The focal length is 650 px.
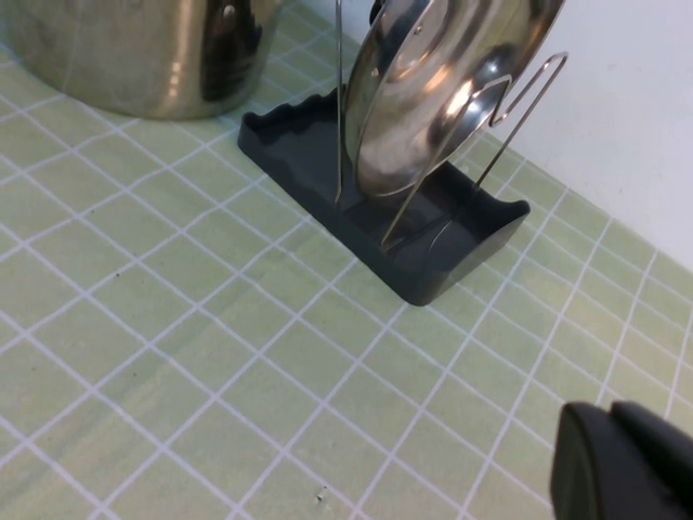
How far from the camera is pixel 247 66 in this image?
0.502 meters

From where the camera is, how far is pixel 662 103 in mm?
549

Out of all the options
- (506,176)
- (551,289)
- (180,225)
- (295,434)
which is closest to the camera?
(295,434)

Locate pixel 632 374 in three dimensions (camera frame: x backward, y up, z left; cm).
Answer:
(-48.3, -7.3, -21.0)

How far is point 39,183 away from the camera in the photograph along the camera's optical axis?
411 millimetres

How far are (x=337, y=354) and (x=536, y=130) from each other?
337 millimetres

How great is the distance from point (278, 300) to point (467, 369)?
131mm

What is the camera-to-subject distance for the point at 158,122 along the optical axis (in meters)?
0.486

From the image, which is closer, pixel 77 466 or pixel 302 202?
pixel 77 466

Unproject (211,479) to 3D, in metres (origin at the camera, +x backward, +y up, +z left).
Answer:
(-0.325, -0.101, 0.065)

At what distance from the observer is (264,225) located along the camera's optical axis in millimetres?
453

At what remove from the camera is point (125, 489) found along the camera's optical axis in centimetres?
30.9

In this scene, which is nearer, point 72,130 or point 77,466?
point 77,466

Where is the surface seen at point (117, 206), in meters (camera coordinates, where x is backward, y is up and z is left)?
(-0.420, 0.043, 0.144)

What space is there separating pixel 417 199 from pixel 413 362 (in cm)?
16.4

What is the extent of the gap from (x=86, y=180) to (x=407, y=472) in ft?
0.886

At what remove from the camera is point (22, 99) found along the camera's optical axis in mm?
454

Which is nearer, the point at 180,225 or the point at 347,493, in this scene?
the point at 347,493

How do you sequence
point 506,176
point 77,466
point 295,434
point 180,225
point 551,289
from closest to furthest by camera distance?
point 77,466 → point 295,434 → point 180,225 → point 551,289 → point 506,176

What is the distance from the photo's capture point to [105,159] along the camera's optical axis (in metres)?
0.443

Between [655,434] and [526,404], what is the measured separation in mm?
340

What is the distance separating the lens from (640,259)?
1.923 feet

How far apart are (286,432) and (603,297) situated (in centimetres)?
30.5
